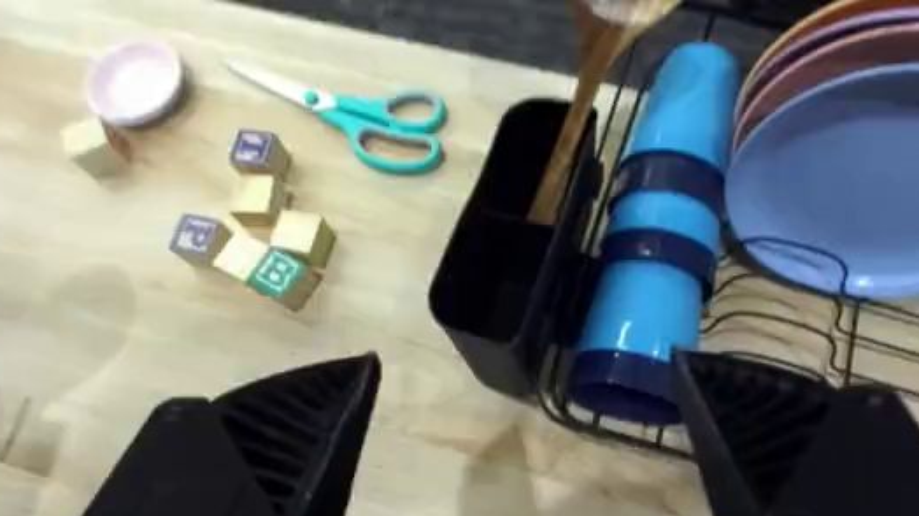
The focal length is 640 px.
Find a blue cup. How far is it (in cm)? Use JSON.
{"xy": [662, 230], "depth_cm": 37.7}
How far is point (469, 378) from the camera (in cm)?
44.5
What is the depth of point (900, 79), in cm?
32.9
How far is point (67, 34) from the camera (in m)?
0.56
